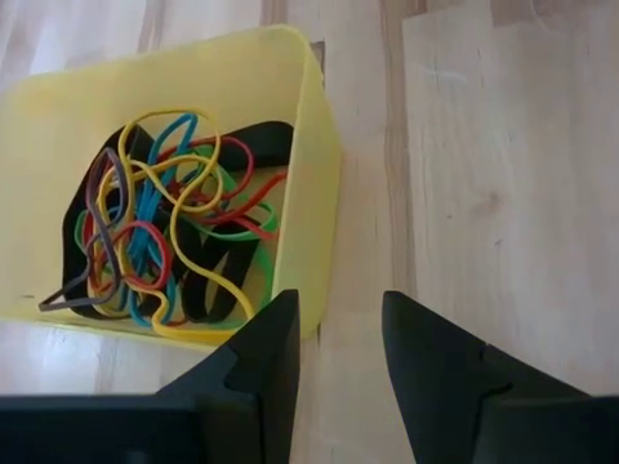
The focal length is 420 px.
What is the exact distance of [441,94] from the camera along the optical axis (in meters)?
0.203

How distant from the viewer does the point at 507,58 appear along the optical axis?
0.643 feet

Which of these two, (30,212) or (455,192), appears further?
(30,212)

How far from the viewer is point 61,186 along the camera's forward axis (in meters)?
0.255

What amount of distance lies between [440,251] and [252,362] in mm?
132

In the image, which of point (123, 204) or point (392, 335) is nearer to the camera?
point (392, 335)

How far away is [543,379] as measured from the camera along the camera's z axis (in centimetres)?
6.3

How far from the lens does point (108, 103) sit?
230 mm

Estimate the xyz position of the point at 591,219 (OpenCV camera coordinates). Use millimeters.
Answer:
(110, -5, 163)

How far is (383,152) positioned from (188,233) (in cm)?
10.1

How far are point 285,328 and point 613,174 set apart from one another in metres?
0.156

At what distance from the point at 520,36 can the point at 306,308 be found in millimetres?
161

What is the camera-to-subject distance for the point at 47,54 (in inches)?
13.45

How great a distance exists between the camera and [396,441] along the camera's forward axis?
0.539 feet

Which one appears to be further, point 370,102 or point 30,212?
point 30,212

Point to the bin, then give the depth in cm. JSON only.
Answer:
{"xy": [314, 142], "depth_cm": 16.5}

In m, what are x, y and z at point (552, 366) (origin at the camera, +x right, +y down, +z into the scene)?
(0.089, 0.050, 0.153)

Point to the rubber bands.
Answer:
[165,212]

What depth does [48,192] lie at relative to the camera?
0.247m
